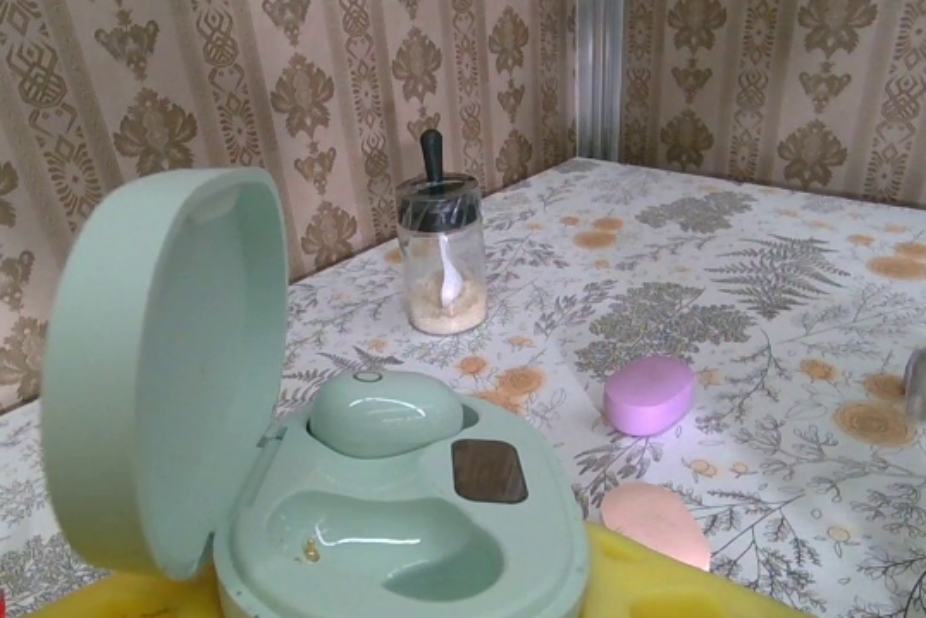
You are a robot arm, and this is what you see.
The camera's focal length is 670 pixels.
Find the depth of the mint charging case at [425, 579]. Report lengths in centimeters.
Maybe 6.7 centimeters.
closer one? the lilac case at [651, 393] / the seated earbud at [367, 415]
Closer: the seated earbud
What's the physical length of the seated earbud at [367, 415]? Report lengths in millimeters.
close to 21 millimeters
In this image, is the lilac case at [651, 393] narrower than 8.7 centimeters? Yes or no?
Yes
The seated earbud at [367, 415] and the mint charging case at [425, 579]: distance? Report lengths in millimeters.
Approximately 24 millimeters.
